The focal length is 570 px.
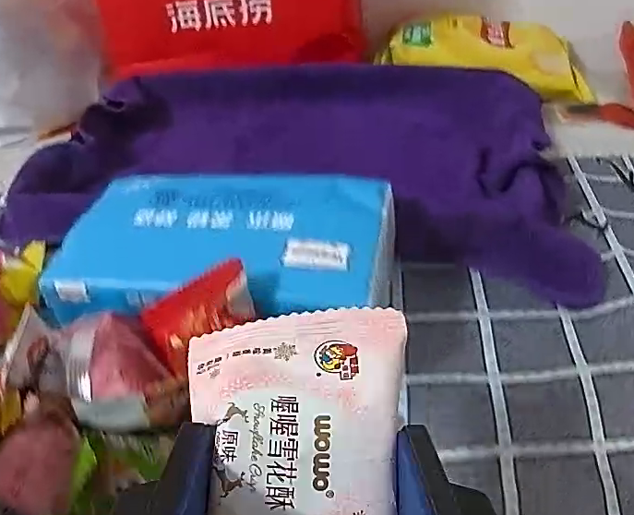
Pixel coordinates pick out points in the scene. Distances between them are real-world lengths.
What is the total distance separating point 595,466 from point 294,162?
0.279 m

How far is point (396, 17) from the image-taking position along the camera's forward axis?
1.762ft

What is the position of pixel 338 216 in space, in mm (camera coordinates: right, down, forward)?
(9, -18, 248)

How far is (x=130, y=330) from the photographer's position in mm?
216

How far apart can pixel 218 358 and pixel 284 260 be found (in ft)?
0.348

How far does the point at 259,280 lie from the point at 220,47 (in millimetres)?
317

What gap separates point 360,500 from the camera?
0.336 ft

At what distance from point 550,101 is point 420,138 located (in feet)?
0.482

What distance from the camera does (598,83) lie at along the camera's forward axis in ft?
1.626

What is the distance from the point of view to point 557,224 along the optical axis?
11.61 inches

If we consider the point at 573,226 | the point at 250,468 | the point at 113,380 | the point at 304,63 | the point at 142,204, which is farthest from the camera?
the point at 304,63

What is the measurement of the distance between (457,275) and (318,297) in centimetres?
10.9

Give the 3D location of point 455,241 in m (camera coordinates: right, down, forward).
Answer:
(0.072, -0.009, 0.292)

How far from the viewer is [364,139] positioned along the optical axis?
16.16 inches

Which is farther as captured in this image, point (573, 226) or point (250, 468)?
point (573, 226)

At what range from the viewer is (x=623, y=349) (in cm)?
24.1

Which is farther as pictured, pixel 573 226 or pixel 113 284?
pixel 573 226

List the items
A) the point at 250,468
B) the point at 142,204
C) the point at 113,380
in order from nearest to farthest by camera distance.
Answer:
the point at 250,468, the point at 113,380, the point at 142,204

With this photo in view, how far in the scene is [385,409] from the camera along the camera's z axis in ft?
0.372

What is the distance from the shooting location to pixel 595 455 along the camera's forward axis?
205mm

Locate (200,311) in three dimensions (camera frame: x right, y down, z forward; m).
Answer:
(-0.044, 0.020, 0.211)

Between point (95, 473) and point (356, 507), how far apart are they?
9.4 centimetres

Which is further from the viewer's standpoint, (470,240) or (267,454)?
(470,240)
